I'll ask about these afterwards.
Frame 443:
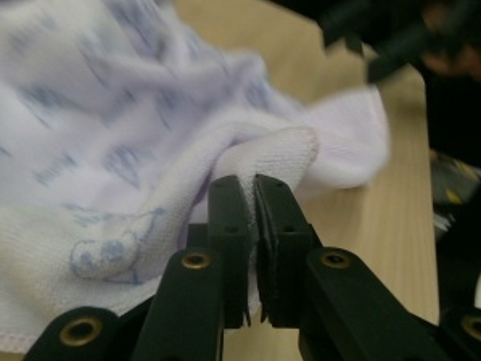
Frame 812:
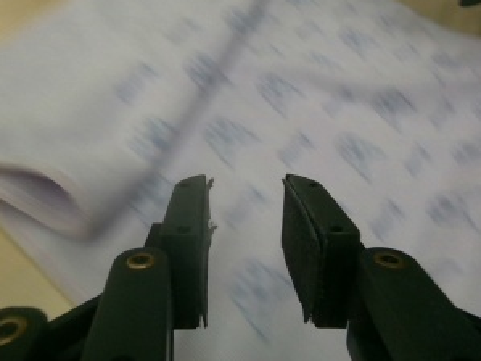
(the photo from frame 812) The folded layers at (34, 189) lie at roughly 148 mm from the camera.
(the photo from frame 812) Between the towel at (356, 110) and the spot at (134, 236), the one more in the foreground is the spot at (134, 236).
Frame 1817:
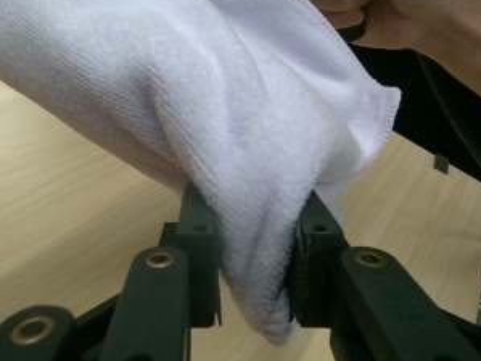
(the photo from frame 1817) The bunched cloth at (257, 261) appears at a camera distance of 89 mm.
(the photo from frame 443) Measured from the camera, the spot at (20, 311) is 100 mm away.
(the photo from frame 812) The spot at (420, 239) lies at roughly 194 mm from the camera.
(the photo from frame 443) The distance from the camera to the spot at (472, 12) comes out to 205 mm.
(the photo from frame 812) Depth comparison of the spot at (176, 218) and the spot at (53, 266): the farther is the spot at (53, 266).
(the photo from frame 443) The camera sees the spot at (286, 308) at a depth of 81 mm.
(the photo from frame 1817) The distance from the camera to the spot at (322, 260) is 79 mm.
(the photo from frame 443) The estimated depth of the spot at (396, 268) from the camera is 204 mm.
